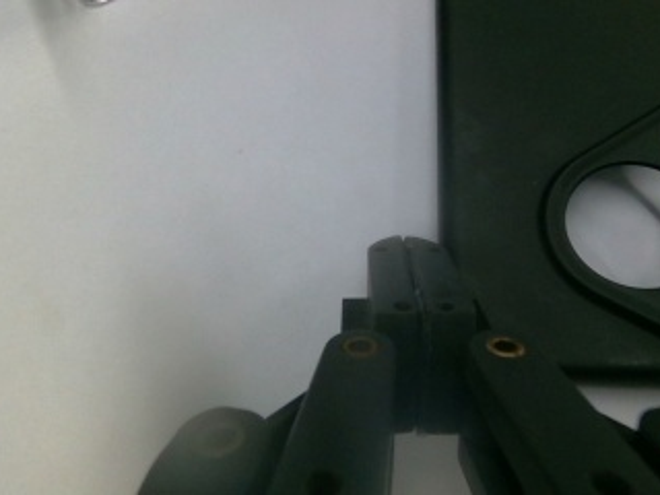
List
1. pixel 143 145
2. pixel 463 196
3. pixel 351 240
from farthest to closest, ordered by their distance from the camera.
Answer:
pixel 143 145
pixel 351 240
pixel 463 196

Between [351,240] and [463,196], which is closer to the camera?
[463,196]

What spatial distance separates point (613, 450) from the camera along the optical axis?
0.153 ft

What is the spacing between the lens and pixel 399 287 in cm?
8.1

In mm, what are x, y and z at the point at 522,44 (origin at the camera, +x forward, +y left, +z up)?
(118, -53, 56)

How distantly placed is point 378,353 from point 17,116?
0.17 meters

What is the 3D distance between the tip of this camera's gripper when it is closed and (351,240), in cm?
1.8

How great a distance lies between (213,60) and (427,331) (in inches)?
4.88

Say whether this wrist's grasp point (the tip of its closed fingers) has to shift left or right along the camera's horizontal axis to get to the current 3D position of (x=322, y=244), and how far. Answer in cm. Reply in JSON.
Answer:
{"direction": "left", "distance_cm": 1.9}

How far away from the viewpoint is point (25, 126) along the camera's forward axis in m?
0.17

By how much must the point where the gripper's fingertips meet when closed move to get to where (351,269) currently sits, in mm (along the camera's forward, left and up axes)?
(6, 12, 3)

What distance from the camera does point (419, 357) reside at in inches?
2.87

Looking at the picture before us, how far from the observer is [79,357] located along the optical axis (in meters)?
0.13

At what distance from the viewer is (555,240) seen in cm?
8.5

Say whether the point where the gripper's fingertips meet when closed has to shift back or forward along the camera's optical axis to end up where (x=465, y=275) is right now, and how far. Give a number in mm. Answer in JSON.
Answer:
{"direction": "back", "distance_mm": 23}

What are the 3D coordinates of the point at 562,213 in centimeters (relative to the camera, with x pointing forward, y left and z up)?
(8.8, -4.7, 0.7)

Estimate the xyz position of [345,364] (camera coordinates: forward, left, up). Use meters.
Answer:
(0.064, -0.002, -0.017)

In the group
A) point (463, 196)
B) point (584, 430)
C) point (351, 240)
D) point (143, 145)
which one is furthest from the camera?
point (143, 145)

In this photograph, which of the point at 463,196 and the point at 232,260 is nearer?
the point at 463,196

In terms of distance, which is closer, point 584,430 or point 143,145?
point 584,430

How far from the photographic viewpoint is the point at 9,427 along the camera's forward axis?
128 millimetres

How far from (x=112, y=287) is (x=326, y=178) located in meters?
0.07

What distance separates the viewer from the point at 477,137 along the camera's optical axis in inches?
4.04

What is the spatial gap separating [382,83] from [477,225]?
0.06 m

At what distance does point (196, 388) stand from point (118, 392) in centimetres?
2.3

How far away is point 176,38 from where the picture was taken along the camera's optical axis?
16.1 centimetres

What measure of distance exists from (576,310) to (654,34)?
8.1 centimetres
